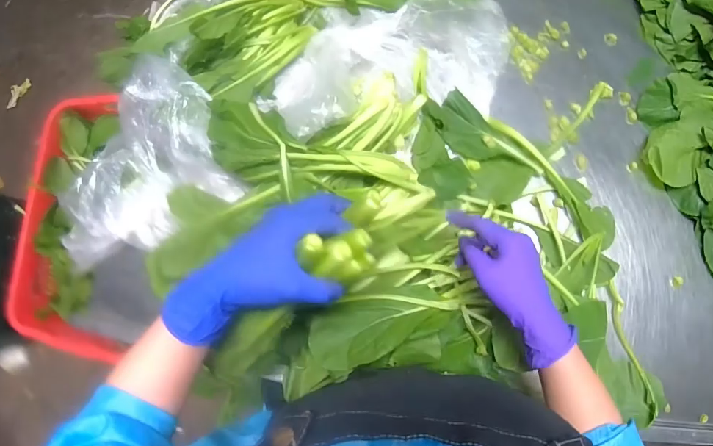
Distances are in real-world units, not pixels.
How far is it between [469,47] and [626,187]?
0.287m

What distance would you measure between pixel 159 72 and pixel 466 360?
550 millimetres

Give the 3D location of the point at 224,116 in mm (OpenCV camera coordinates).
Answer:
(-160, -136, 543)

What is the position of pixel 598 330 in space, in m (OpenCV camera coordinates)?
(0.299, 0.116, 0.482)

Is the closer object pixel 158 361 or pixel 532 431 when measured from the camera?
pixel 532 431

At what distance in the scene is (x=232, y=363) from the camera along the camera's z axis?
1.317 ft

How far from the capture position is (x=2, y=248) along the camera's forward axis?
4.395 feet

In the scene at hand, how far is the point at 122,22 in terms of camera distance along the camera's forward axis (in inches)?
59.02

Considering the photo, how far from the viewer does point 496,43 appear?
22.97 inches

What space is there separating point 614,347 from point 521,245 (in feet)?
0.842

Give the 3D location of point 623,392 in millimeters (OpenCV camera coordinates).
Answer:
(341, 187, 460)

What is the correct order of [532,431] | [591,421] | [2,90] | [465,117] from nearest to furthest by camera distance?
1. [532,431]
2. [591,421]
3. [465,117]
4. [2,90]

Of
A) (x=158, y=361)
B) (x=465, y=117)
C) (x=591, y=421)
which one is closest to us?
(x=158, y=361)

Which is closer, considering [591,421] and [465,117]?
[591,421]

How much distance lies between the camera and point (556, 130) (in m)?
0.587

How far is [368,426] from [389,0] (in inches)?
23.04

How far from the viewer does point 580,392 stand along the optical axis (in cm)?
36.7

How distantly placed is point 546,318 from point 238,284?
0.274 m

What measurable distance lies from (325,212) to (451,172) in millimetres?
258

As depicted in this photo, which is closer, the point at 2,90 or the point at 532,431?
the point at 532,431

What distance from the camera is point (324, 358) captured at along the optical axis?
1.507 feet

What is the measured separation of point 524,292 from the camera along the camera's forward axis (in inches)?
15.38

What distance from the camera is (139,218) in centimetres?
54.3
